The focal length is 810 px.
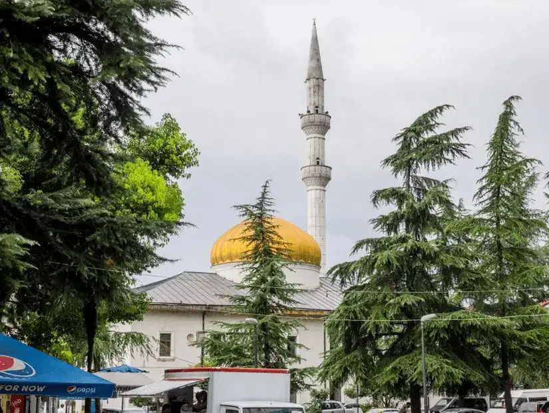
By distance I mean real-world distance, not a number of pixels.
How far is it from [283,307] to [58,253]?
22912 millimetres

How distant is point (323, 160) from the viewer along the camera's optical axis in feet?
210

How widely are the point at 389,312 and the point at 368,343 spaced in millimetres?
2112

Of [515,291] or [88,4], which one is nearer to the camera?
[88,4]

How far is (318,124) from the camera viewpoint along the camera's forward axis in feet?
213

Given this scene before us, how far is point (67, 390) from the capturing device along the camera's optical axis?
1110 centimetres

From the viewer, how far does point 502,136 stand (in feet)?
102

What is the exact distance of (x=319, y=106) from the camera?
66.4m

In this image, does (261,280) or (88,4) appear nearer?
(88,4)

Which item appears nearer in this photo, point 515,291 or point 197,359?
point 515,291

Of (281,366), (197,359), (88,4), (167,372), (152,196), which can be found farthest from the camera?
(197,359)

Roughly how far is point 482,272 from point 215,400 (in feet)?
49.9

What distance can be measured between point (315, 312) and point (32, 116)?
39.7 metres

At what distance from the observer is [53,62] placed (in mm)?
12195

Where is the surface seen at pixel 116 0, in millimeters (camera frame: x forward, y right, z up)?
(12133, -2361, 3060)

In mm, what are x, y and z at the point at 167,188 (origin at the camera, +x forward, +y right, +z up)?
(26531, -3492, 575)

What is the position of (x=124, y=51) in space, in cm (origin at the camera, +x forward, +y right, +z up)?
(1255, -232, 238)

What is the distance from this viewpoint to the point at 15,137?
44.1 feet

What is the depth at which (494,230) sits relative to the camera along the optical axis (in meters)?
29.8

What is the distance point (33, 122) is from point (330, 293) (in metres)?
43.9

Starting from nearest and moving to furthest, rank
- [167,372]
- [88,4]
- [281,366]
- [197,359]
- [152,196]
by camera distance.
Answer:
[88,4] → [167,372] → [152,196] → [281,366] → [197,359]

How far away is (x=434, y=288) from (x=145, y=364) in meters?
20.5

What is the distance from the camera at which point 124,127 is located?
45.9 ft
